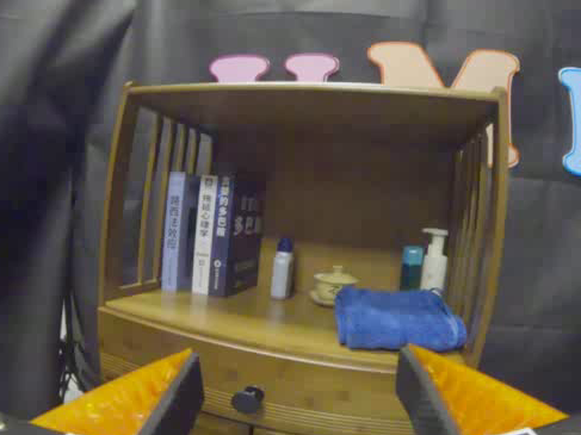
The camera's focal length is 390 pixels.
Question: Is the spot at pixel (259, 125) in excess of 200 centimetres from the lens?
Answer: no

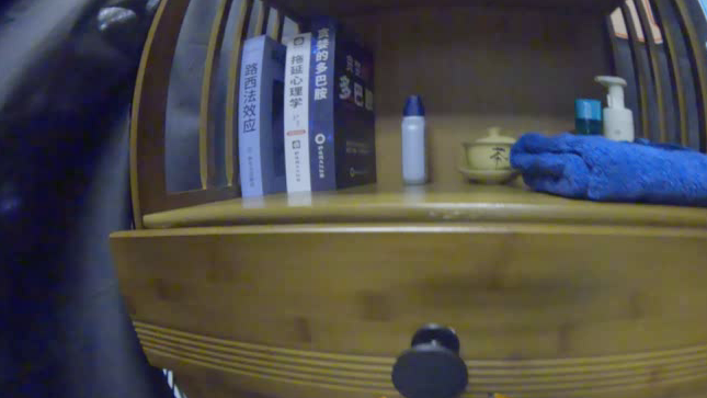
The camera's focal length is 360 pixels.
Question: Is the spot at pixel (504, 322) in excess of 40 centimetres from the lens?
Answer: no

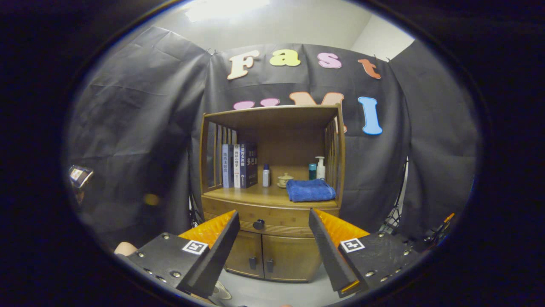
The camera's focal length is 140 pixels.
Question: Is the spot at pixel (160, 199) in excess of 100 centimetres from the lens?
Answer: no

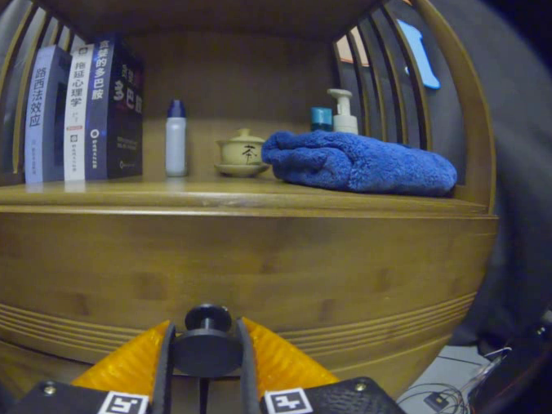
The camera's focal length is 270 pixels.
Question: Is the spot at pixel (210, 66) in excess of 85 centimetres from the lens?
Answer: no

